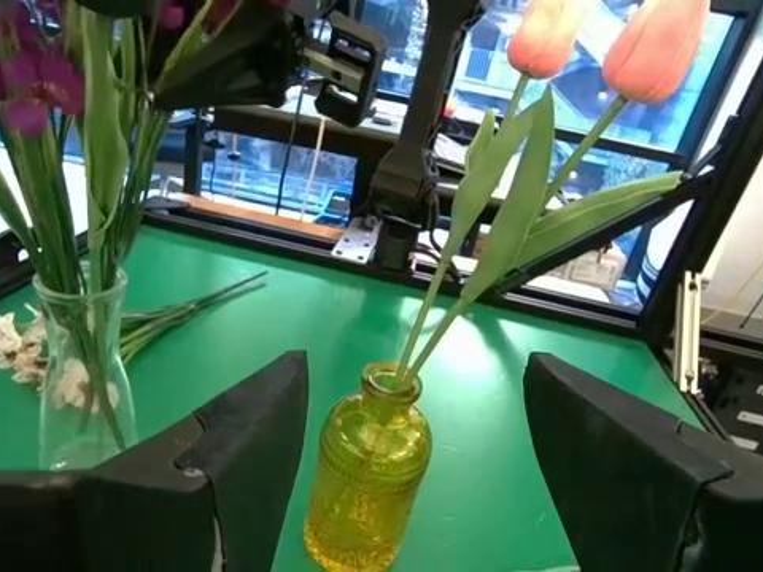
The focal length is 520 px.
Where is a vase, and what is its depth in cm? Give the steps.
Location: (377, 437)
Edge pixels: (319, 452), (417, 486)
Size in the image = √((417 − 319)² + (486 − 452)²) = 104 px
Physical size ≈ 5.6 cm
Distance from the camera = focal length × physical size ÷ size in the image = 520 × 5.6 ÷ 104 = 28.0 cm
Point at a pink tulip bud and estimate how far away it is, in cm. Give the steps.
Location: (649, 57)
Edge pixels: (625, 28), (692, 61)
Size in the image = √((692 − 625)² + (61 − 28)²) = 75 px
Physical size ≈ 2.7 cm
Distance from the camera = focal length × physical size ÷ size in the image = 520 × 2.7 ÷ 75 = 18.7 cm
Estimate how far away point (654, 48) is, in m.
0.182
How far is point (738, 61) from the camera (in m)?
2.643
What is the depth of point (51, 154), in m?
0.226
